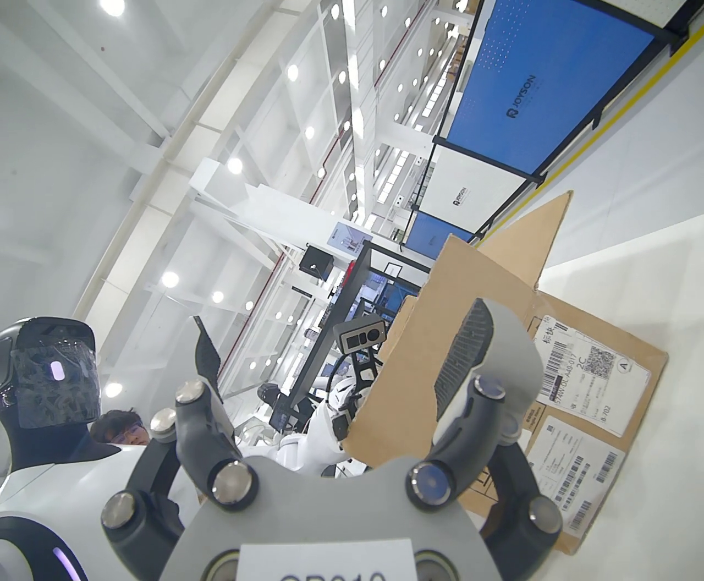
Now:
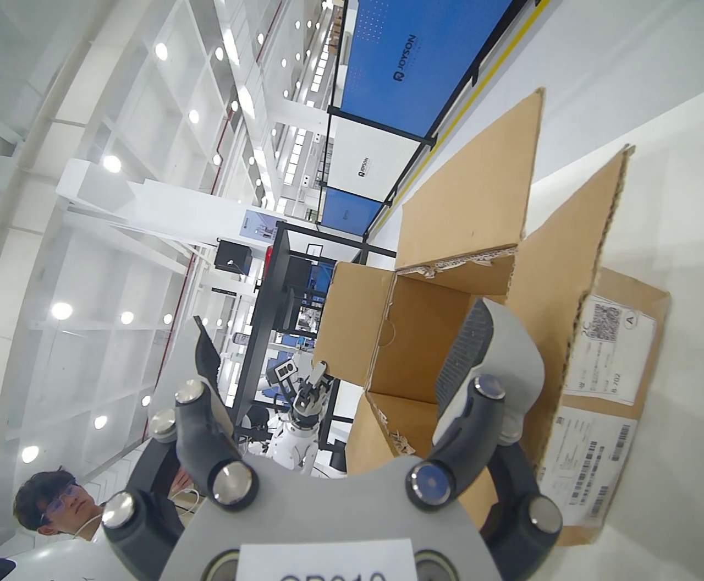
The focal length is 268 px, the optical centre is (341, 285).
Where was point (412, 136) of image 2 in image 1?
[518, 172]
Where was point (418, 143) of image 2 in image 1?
[523, 179]
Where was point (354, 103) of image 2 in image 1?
[461, 134]
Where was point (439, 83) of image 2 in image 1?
[554, 122]
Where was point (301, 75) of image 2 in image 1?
[415, 100]
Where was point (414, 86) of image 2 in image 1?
[525, 123]
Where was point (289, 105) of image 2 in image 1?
[397, 128]
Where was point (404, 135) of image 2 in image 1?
[509, 170]
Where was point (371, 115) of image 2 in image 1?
[474, 147]
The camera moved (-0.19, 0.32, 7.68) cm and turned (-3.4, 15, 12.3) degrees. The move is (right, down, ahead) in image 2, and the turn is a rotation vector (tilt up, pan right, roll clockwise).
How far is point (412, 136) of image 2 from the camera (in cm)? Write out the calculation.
Same point in image 1: (518, 172)
Lens distortion: too large to triangulate
Depth ≈ 278.5 cm
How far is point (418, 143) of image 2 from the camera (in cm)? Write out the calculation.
Same point in image 1: (523, 179)
Lens distortion: too large to triangulate
Depth ≈ 286.9 cm
